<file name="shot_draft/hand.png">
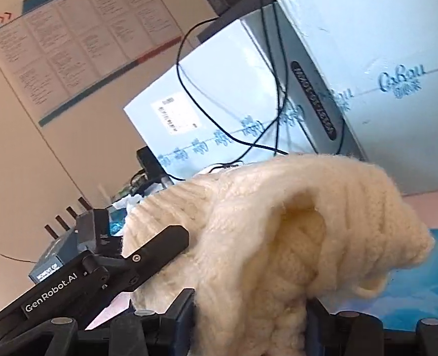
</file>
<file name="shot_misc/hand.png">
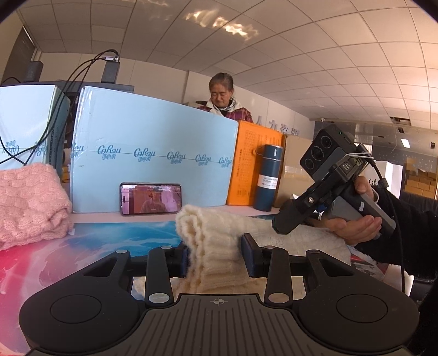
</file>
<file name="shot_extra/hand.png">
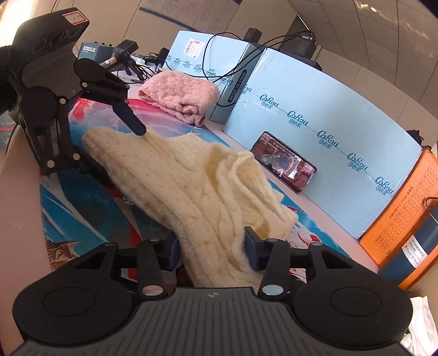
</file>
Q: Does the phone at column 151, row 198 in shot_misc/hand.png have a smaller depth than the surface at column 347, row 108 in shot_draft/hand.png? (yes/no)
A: No
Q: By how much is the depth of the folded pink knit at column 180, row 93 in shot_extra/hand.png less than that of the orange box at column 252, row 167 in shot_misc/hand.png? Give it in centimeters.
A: 20.8 cm
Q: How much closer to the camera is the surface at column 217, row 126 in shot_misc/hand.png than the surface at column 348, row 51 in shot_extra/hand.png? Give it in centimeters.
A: 205.0 cm
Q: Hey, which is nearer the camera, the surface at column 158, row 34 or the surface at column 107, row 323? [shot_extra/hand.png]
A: The surface at column 107, row 323
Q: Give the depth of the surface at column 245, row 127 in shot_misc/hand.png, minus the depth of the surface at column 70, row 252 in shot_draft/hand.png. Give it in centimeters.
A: -26.0 cm
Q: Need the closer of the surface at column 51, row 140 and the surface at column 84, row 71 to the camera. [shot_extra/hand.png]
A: The surface at column 51, row 140
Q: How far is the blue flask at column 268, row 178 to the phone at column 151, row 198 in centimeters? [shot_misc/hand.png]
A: 38.1 cm
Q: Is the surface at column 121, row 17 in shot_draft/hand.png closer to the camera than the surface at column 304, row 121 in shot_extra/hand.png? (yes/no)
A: No
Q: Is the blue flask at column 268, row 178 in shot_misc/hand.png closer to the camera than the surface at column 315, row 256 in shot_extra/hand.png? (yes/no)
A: No
